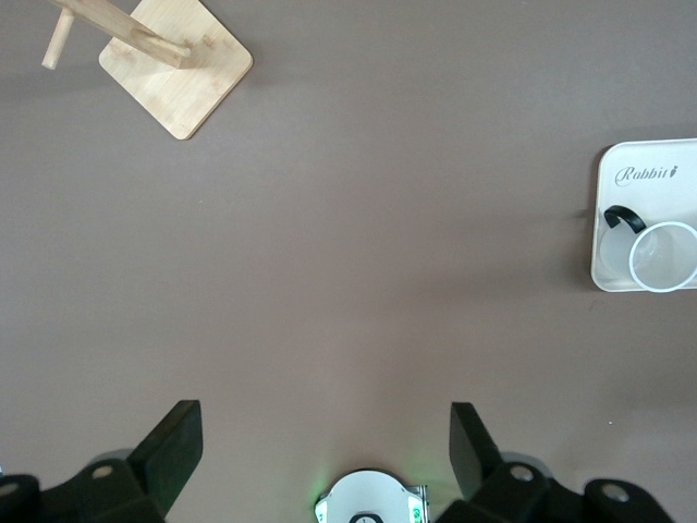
- Of the two, the surface at [309, 404] and the surface at [439, 40], which is closest to the camera?
- Of the surface at [309, 404] and the surface at [439, 40], the camera is closer to the surface at [439, 40].
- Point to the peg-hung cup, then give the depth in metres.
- I'd need a view that shows the peg-hung cup, and this one doesn't.
- Give the pixel coordinates of the stand.
- [174, 65]
- Locate the cup and estimate the distance from the camera (metres).
- [663, 257], 0.604 m
